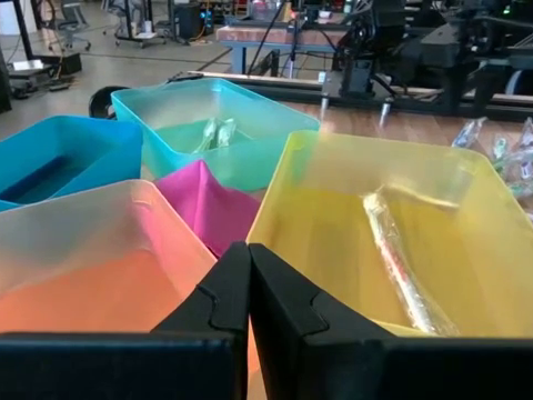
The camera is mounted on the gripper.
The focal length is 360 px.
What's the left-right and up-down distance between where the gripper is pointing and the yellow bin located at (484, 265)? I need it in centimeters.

About 23.8 cm right and 11.0 cm down.

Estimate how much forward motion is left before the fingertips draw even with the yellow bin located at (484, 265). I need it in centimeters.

Something like 19.2 cm.

